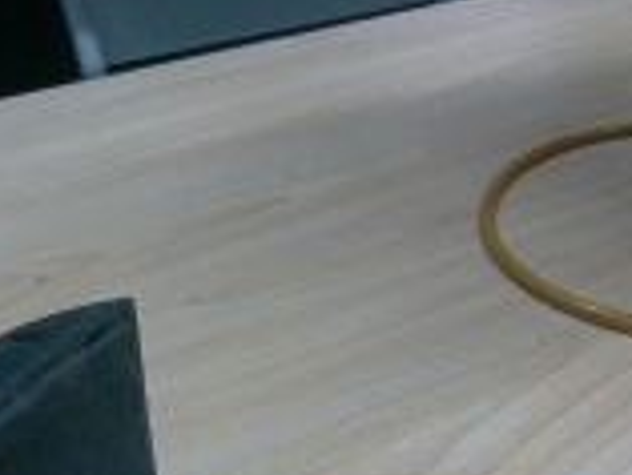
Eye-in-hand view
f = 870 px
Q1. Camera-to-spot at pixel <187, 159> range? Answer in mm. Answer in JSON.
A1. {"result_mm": 394}

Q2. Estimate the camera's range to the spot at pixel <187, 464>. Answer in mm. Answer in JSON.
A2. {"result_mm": 222}

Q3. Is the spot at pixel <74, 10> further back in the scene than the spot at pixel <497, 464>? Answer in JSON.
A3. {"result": true}

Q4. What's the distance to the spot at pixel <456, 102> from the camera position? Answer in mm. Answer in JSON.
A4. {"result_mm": 417}

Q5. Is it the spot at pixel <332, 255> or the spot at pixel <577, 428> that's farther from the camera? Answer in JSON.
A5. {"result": "spot at pixel <332, 255>"}

